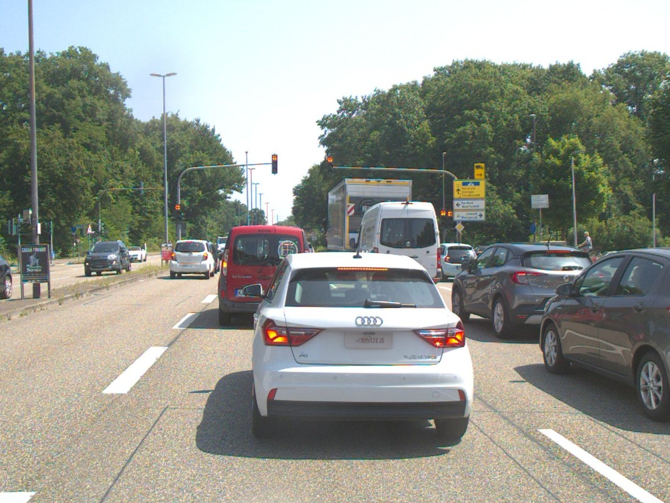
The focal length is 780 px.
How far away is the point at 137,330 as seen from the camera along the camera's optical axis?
13.2m

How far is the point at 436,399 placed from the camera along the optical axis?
5.70 meters

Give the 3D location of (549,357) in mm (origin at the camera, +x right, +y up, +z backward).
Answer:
(2644, -1248, -9844)

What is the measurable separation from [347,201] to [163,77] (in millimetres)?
18142

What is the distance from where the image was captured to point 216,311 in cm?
1708

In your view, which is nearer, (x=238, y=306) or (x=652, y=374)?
(x=652, y=374)

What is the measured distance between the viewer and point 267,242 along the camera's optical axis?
46.1ft

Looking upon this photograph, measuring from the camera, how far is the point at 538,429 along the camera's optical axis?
261 inches

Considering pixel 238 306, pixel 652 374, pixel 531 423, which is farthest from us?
pixel 238 306

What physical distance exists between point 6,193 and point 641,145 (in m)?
66.8

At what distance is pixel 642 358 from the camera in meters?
7.64

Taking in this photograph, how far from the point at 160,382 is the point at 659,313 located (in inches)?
199

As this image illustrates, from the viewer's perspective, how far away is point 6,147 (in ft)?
255

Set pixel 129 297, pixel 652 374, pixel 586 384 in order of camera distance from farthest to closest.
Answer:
pixel 129 297, pixel 586 384, pixel 652 374

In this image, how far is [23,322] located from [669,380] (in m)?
11.1

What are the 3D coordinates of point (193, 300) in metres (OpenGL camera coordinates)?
(-3.61, -1.19, -19.70)

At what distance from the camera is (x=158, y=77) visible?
4297cm

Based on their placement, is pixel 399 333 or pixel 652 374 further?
pixel 652 374

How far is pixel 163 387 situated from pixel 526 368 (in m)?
4.55

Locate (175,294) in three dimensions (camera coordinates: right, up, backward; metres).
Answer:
(-4.57, -1.17, -22.19)

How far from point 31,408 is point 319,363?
2947mm

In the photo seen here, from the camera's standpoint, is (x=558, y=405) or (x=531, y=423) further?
(x=558, y=405)

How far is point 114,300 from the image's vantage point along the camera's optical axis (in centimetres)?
1986
